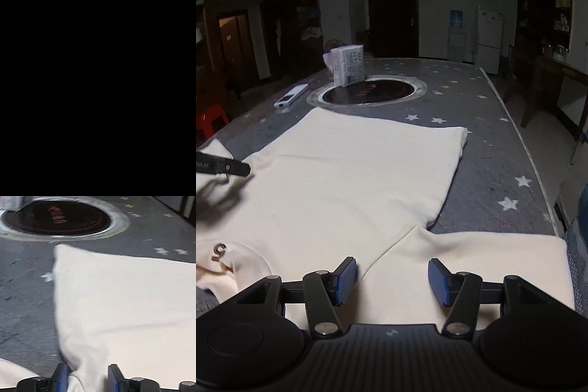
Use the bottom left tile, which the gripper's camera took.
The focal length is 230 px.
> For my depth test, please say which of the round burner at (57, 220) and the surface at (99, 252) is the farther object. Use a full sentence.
Of the round burner at (57, 220) and the surface at (99, 252), the more distant from the viewpoint is the round burner at (57, 220).
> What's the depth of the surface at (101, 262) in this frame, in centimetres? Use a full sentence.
From the lens, the surface at (101, 262) is about 31.5 centimetres away.
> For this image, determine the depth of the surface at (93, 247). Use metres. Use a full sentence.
The estimated depth of the surface at (93, 247) from the camera is 0.365 metres.
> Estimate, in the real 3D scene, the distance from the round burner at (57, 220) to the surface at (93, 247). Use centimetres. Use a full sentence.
The round burner at (57, 220) and the surface at (93, 247) sit about 13.6 centimetres from each other.
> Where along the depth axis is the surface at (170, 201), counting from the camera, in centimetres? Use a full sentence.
In camera coordinates, the surface at (170, 201) has a depth of 269.8 centimetres.
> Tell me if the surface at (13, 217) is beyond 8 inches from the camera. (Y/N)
Y
